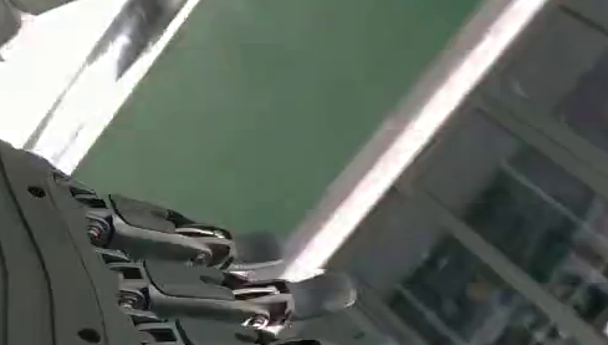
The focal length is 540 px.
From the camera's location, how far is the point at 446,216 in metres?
2.56

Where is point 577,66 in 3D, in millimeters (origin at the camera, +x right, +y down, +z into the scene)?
(1280, -495, 2455)

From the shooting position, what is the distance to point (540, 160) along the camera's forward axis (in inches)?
96.32

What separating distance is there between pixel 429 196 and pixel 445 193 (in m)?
0.08

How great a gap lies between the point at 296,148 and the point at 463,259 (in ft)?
6.92

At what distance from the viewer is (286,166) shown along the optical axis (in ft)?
1.95

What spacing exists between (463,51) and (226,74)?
6.827ft

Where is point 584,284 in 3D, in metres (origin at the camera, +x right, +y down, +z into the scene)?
(1.217, 0.485, 2.271)

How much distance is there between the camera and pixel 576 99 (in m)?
2.44

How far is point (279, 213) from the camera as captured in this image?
25.49 inches

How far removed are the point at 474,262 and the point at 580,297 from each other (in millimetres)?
466

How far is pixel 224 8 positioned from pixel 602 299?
2.35 m

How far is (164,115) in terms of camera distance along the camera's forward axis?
0.43 meters

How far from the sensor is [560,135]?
95.34 inches

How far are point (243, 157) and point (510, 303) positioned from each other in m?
2.18

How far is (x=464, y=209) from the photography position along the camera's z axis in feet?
8.34

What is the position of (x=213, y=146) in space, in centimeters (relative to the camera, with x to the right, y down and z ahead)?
(-8.2, -2.4, 49.2)

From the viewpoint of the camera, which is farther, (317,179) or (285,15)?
(317,179)

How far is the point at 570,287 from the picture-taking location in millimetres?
2295
